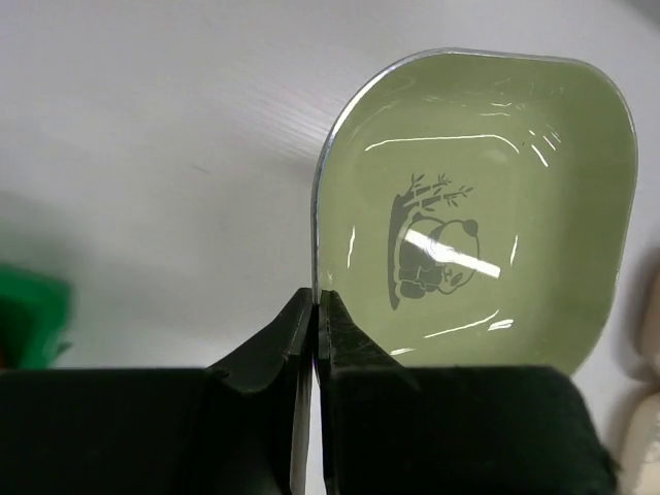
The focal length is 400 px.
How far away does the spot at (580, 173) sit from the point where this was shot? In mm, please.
The depth is 164 millimetres.

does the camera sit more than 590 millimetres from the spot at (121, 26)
no

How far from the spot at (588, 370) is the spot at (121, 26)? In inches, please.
I'd say 18.8 inches.

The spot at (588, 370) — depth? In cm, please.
It's roughly 38.5 centimetres from the lens.

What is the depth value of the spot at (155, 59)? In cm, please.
The spot at (155, 59) sits about 26.0 centimetres away.

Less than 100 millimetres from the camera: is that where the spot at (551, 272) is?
no

